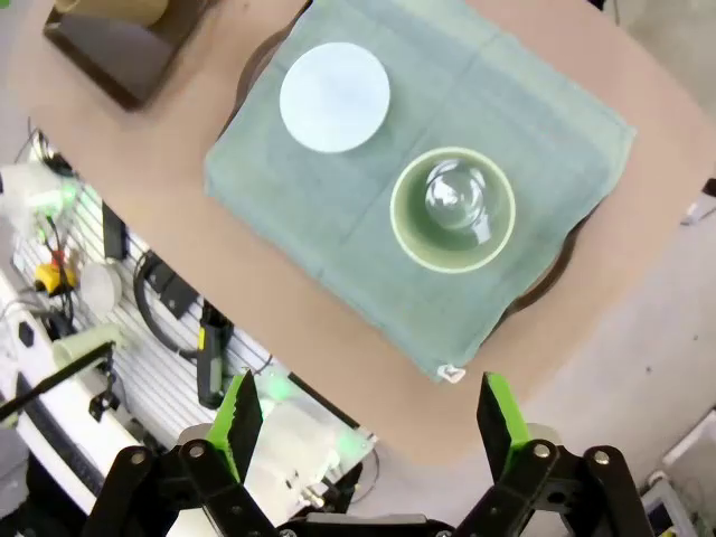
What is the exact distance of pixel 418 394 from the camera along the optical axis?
496 mm

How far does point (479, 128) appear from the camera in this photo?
1.290 ft

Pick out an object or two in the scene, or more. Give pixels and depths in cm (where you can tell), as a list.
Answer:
- pale green tumbler [452,208]
- light blue bowl [333,97]: 37.4 cm
- blue-green mat [336,213]: 45.4 cm

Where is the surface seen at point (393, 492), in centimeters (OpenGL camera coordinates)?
(13.1, -92.0, -157.2)

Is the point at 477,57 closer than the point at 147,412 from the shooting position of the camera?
Yes

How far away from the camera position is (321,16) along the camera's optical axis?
386mm

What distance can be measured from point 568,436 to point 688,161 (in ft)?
4.335

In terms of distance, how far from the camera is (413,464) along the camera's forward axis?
1514 mm

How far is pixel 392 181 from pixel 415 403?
27.6 cm

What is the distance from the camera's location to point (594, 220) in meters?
0.394

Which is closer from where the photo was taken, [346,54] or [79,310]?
[346,54]

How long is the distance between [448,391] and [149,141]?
52.7 centimetres

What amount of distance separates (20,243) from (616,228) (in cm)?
128.6

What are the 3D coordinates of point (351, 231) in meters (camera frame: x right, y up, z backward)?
(-0.012, 0.052, -0.454)

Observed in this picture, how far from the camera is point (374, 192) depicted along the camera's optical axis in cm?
43.9

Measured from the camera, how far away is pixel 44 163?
2.259ft

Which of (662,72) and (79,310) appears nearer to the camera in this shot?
(662,72)

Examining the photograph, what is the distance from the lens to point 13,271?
0.854m
